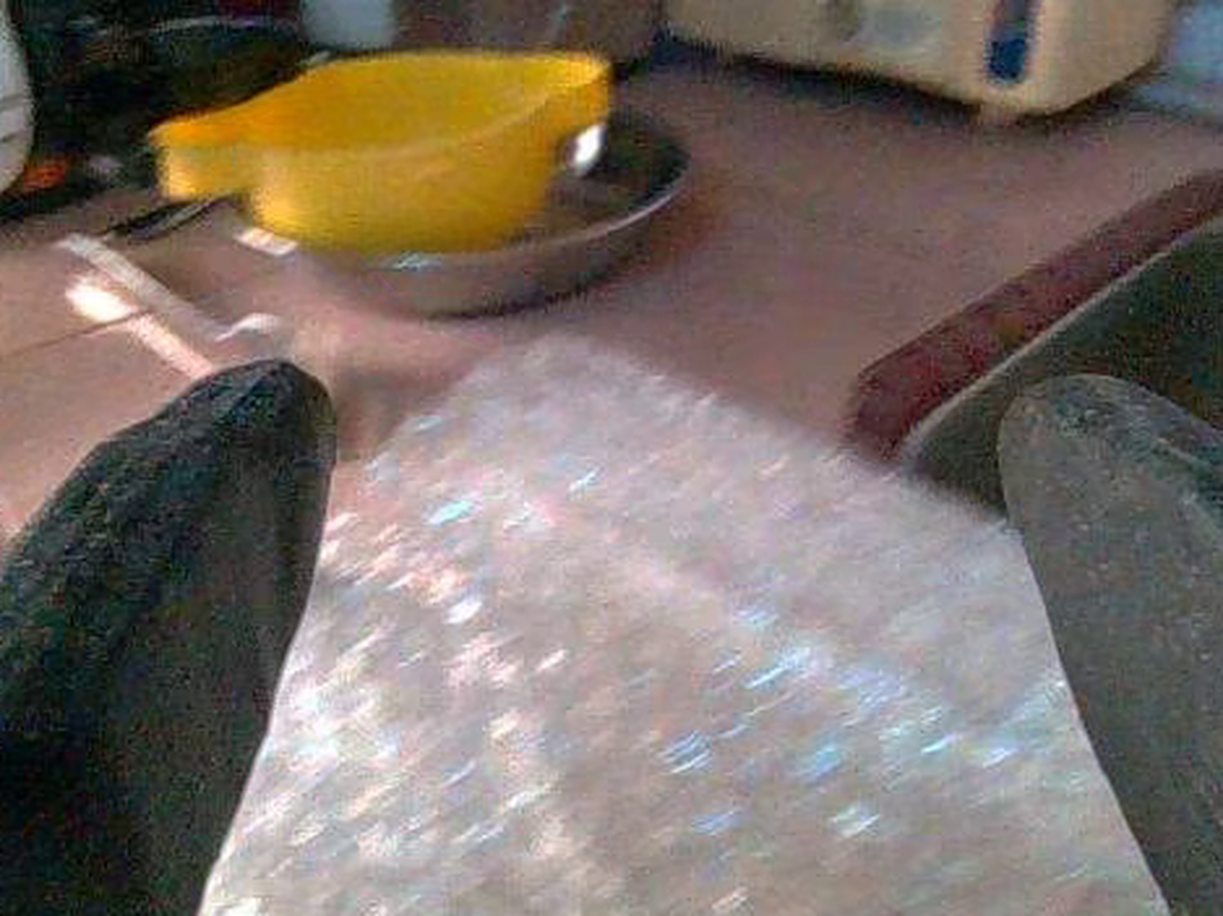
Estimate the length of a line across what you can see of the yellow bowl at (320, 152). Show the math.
Actual size: about 12.2 cm
Edges: (157, 152), (556, 152)
Size in the image = 556 - 157 = 399 px
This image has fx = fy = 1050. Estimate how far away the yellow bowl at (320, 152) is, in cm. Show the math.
Distance = focal length * actual size / size in the image = 1050 * 12.2 / 399 = 32.1 cm
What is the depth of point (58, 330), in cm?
35.0
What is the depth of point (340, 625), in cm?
19.3
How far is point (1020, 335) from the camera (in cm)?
33.5
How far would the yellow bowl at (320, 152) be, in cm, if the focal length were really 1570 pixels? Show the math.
Distance = focal length * actual size / size in the image = 1570 * 12.2 / 399 = 48.0 cm
